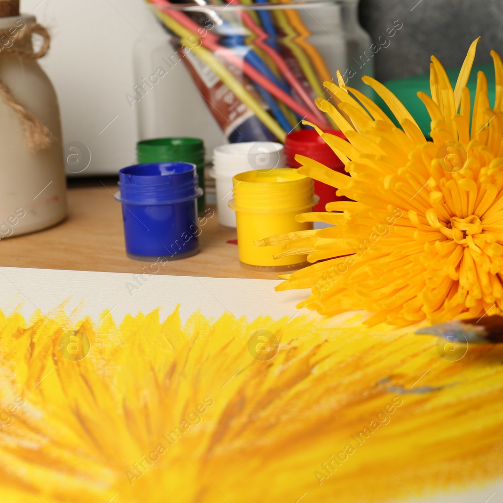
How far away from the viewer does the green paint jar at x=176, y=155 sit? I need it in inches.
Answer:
19.4 inches
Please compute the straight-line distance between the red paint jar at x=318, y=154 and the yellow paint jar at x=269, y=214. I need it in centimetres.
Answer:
4.6 centimetres
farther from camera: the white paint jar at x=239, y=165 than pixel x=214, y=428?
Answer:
Yes
